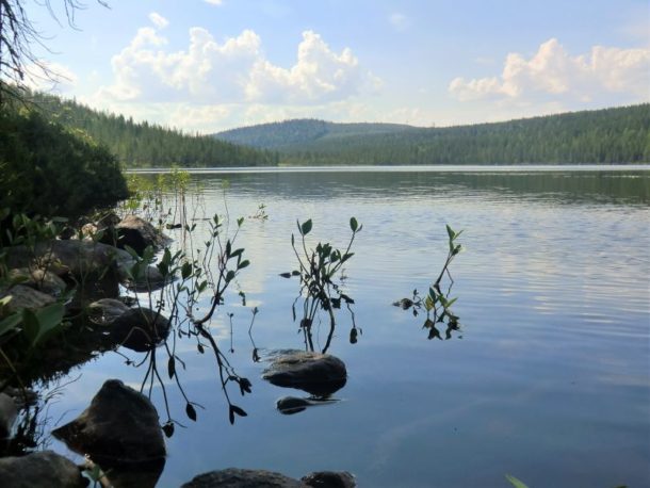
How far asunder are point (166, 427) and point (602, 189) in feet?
182

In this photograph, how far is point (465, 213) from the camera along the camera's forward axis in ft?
114

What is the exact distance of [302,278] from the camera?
13.1 metres

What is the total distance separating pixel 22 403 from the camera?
7.93 meters

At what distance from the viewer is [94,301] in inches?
574

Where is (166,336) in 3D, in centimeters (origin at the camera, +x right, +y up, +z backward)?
(-288, -168, -1138)

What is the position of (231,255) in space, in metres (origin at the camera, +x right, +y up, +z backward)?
(-1.67, -0.20, -11.23)

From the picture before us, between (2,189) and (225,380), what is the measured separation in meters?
9.86

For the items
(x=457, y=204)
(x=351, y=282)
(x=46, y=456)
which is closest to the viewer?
(x=46, y=456)

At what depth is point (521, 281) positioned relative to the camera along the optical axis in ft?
52.7

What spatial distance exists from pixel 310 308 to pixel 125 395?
22.3 feet

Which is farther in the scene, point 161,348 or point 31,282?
point 31,282

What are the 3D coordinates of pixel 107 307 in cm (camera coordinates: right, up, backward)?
(-444, -129, -1274)

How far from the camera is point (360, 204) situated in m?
42.4

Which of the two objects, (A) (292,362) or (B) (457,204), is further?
(B) (457,204)

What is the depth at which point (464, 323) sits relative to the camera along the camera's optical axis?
40.2 ft

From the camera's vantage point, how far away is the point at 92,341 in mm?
11078

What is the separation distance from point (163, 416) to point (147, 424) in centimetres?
97

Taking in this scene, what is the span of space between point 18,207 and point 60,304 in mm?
13306

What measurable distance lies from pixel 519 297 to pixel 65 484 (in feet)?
36.0

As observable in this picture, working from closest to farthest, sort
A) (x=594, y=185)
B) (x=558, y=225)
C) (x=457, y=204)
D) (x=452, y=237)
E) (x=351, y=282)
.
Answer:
(x=452, y=237), (x=351, y=282), (x=558, y=225), (x=457, y=204), (x=594, y=185)

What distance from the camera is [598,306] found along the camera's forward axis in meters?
13.3

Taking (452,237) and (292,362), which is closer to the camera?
(292,362)
